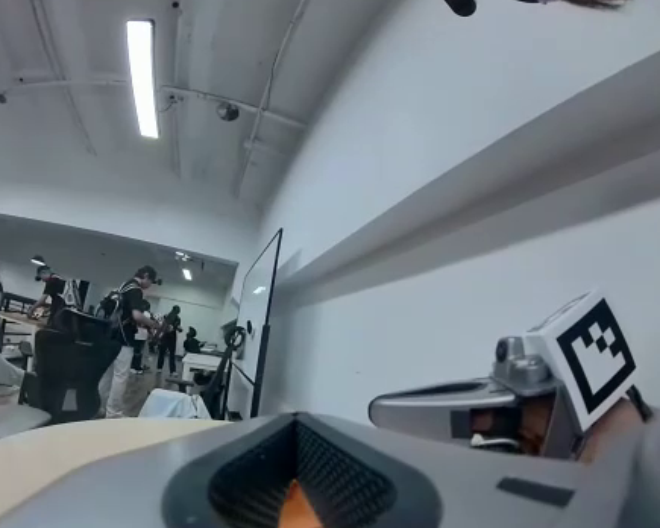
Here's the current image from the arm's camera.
### Who is nearer to the camera, the spot at pixel 295,364 or the spot at pixel 246,134?
The spot at pixel 295,364

### Depth-wise, which is further back, the spot at pixel 97,204 or the spot at pixel 351,125?
The spot at pixel 97,204

### Estimate depth: the spot at pixel 372,140.
3.0 ft

### Less than 20 ft from the camera: is that where the spot at pixel 163,155 is? Reply YES or NO.
YES

### Tell me how far into the scene the spot at pixel 161,246 sits, measured from the camera.
8.6 ft

### Distance of the spot at pixel 295,364 relative to the spot at pixel 372,140?
4.3 ft

